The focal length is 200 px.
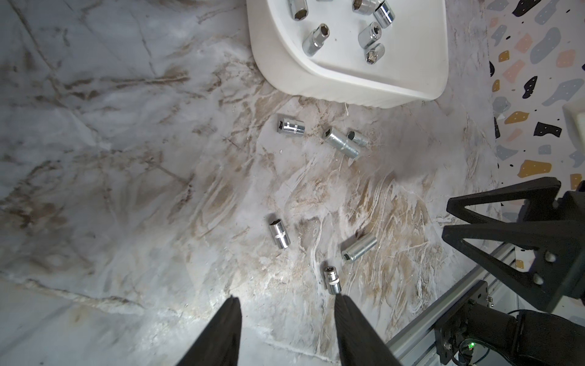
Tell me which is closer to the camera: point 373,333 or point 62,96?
point 373,333

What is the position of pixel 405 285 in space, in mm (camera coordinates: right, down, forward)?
(174, 133, 307)

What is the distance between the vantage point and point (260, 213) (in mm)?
198

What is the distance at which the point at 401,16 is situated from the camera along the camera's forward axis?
0.906 feet

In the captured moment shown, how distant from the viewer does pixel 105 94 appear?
0.471 feet

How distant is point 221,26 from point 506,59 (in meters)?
0.68

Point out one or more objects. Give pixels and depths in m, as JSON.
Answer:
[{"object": "storage box", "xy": [348, 86], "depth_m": 0.175}]

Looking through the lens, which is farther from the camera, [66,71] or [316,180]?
[316,180]

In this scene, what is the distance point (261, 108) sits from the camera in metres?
0.20

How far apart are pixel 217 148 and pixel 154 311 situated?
0.13 metres

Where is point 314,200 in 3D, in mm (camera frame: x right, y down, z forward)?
(28, 11, 228)

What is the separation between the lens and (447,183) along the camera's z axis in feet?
1.22

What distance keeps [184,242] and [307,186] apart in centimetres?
12.8

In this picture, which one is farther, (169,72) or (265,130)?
(265,130)

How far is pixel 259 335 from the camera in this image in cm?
19.5

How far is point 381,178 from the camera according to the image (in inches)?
11.18

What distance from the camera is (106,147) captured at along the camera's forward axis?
5.63 inches

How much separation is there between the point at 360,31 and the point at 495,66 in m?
0.49
